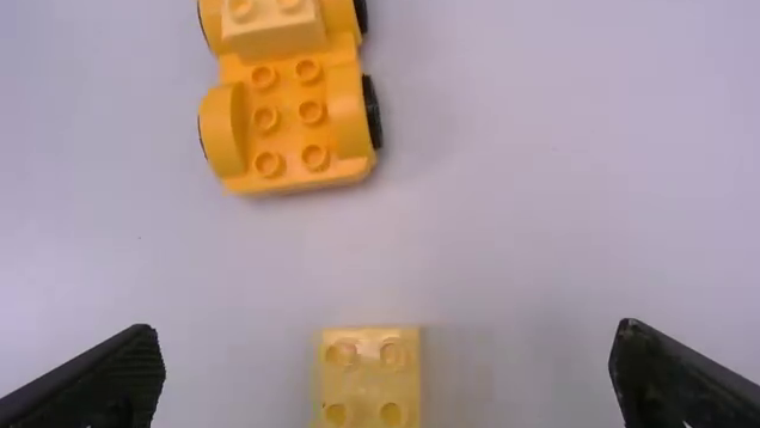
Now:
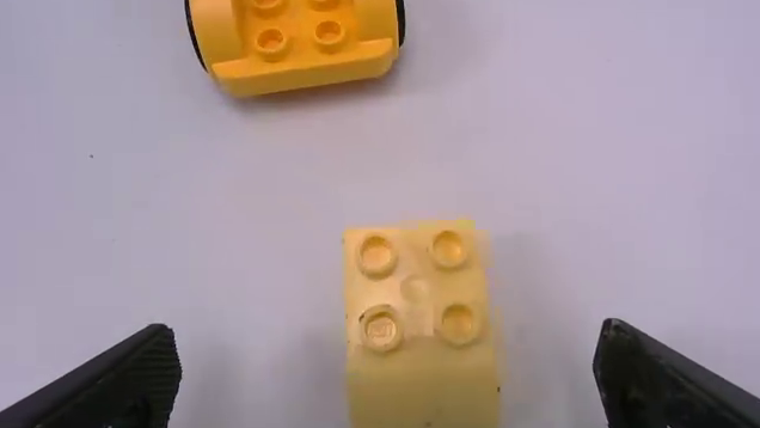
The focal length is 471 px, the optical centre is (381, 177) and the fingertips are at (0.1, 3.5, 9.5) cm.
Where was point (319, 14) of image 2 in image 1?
[307, 134]
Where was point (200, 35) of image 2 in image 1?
[209, 155]
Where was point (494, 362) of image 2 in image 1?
out of view
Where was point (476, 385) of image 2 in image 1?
out of view
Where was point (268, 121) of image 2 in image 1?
[272, 208]
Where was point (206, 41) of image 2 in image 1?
[214, 161]
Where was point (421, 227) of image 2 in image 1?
[373, 338]
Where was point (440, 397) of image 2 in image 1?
out of view
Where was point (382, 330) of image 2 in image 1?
[338, 416]
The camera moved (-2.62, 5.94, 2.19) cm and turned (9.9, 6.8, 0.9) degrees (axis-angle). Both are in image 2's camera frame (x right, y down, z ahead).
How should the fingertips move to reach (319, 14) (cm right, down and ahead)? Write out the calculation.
Match in image 1: (307, 134)
Lens distortion: small
Without the rotation = (307, 134) rotated by (-9.9, -6.8, -0.9) degrees = (248, 217)
Shift in y = 217 - 14 = 203 px
Pixels from centre = 217 - 177 = 40 px
Depth = (focal length * move down - pixels from centre * move ahead) / shift = (471 * 5.94 - 40 * 2.19) / 203 = (2797.74 - 87.6) / 203 = 2710.14 / 203 = 13.4 cm
Right of the camera = (x - centre x) * depth / focal length = (319 - 381) * 13.4 / 471 = -1.8 cm
Down from the camera = (y - centre y) * depth / focal length = (14 - 177) * 13.4 / 471 = -4.6 cm
Offset = (right, down, depth) - fingertips = (-1.8, -4.6, 13.4) - (0.1, 3.5, 9.5) = (-1.9, -8.1, 3.9) cm
Between the fingers? no
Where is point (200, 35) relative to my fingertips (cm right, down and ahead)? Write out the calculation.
Match in image 1: (209, 155)
Lens distortion: small
Without the rotation = (209, 155) rotated by (-9.9, -6.8, -0.9) degrees = (141, 241)
Shift in y = 241 - 35 = 206 px
Pixels from centre = 241 - 177 = 64 px
Depth = (focal length * move down - pixels from centre * move ahead) / shift = (471 * 5.94 - 64 * 2.19) / 206 = (2797.74 - 140.16) / 206 = 2657.58 / 206 = 12.9 cm
Right of the camera = (x - centre x) * depth / focal length = (200 - 381) * 12.9 / 471 = -5.0 cm
Down from the camera = (y - centre y) * depth / focal length = (35 - 177) * 12.9 / 471 = -3.9 cm
Offset = (right, down, depth) - fingertips = (-5.0, -3.9, 12.9) - (0.1, 3.5, 9.5) = (-5.1, -7.4, 3.4) cm
Between the fingers? no
